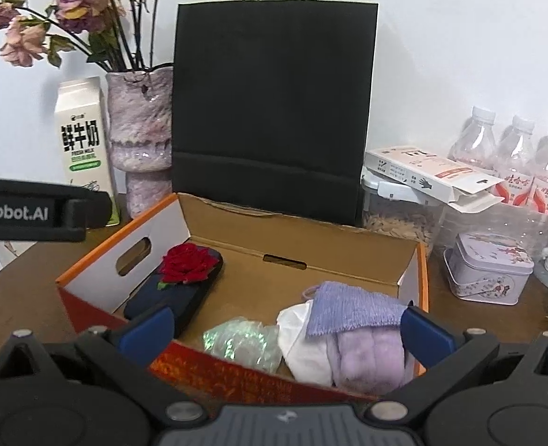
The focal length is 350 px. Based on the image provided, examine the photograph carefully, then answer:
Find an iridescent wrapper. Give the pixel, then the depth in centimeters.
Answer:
[240, 341], 26.4 centimeters

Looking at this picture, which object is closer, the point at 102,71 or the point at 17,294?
the point at 17,294

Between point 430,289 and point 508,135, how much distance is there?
240 mm

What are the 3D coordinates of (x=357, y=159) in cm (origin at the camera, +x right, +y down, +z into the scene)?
(9.2, -7.1, 37.4)

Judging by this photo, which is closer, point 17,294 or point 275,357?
point 275,357

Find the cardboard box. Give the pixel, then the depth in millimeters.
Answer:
(301,235), 426 millimeters

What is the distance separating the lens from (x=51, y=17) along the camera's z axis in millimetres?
375

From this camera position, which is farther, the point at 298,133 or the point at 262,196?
the point at 262,196

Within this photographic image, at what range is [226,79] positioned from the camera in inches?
15.30

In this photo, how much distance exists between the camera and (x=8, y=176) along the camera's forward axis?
2.600ft

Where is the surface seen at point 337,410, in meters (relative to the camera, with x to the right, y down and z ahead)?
(0.011, 0.034, 0.056)

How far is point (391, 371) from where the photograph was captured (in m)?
0.243

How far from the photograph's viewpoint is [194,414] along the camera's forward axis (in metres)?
0.055

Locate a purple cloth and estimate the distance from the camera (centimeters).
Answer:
(355, 310), 28.6 centimeters

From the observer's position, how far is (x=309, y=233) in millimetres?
420

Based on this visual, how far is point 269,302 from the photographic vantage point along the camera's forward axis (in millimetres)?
386

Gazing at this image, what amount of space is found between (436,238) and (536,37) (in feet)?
1.064

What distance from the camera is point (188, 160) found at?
1.470ft

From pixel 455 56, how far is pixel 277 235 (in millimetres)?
342

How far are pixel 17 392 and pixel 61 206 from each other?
63 millimetres
